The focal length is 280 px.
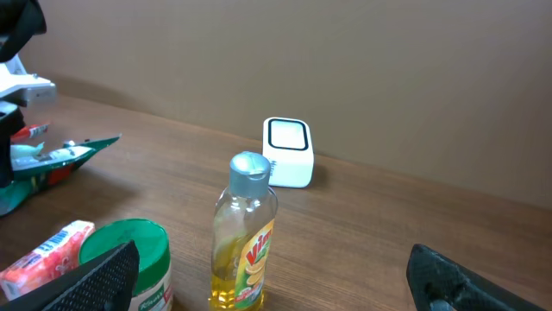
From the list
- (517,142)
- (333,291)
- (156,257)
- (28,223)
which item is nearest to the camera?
(156,257)

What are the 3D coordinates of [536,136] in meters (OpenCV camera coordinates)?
(0.471, -0.032, 0.497)

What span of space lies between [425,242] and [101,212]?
0.459m

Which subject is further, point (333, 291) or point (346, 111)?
point (346, 111)

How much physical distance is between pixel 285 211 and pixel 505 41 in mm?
455

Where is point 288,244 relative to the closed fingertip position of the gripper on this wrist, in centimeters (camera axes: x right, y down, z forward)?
(2.0, 8.3, 27.3)

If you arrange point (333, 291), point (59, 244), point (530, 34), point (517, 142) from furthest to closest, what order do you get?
1. point (517, 142)
2. point (530, 34)
3. point (333, 291)
4. point (59, 244)

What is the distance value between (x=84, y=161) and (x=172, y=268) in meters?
0.245

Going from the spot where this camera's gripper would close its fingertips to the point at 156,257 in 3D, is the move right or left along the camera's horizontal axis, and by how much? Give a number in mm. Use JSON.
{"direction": "left", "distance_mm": 90}

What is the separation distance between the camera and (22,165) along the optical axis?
0.333 m

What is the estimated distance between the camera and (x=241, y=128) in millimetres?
671

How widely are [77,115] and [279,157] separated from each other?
1.736 ft

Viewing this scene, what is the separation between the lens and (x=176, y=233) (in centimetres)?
35.9

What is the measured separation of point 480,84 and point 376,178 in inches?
9.68

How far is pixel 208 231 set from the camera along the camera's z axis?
1.207ft

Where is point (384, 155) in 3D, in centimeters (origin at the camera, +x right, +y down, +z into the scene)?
(23.6, 0.1, 59.4)

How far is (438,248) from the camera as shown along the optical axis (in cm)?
39.7

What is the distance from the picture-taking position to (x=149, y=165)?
19.83 inches

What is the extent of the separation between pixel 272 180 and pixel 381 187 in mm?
215

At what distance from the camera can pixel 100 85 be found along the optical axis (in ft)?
2.447

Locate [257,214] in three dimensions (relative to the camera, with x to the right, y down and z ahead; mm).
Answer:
(-12, 45, 212)

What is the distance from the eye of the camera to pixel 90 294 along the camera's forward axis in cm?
7.1

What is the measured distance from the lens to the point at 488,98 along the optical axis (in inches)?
19.48

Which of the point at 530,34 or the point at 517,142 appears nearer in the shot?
the point at 530,34

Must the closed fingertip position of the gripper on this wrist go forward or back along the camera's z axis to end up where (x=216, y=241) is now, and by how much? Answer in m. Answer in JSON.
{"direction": "forward", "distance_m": 0.132}

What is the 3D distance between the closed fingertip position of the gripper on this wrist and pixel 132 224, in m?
0.194
